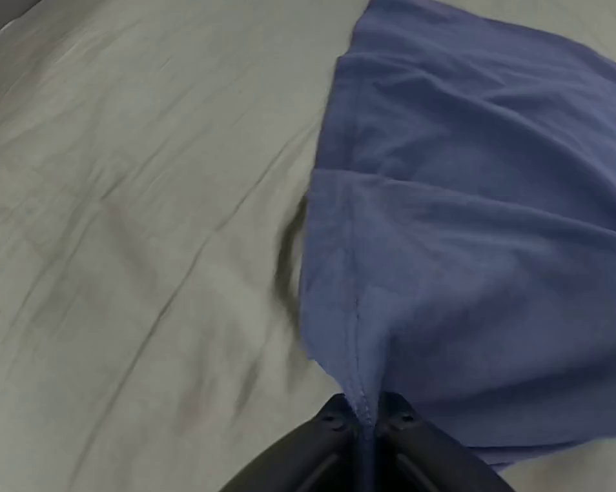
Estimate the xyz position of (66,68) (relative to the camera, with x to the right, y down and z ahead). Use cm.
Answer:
(-23.0, -16.0, 27.1)

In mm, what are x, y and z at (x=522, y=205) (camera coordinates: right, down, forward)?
(117, -22, 177)

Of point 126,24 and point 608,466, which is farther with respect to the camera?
point 126,24

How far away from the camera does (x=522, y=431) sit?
129 millimetres

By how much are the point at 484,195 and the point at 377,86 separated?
108mm

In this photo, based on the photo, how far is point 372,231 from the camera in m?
0.172

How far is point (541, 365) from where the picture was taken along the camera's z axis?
0.452 ft

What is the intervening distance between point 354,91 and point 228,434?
214 mm

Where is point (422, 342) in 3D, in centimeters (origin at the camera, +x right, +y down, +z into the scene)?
(4.7, 4.1, 14.6)

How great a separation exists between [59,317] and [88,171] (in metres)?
0.095

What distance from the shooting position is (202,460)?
13.2 cm

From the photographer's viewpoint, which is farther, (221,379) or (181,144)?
(181,144)

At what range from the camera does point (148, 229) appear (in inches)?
7.29

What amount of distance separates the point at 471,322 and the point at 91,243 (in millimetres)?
198

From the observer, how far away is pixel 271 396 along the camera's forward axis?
0.144 meters

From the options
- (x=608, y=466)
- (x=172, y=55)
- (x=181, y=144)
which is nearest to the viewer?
(x=608, y=466)

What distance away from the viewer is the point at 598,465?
0.121m

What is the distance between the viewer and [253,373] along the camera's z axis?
149 millimetres

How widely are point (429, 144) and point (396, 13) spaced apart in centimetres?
16.7

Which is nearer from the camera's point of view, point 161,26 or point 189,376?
point 189,376

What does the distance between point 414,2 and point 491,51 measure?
0.092 m

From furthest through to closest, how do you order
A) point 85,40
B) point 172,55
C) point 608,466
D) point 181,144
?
point 85,40
point 172,55
point 181,144
point 608,466

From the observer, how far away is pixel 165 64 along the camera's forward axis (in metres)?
0.256
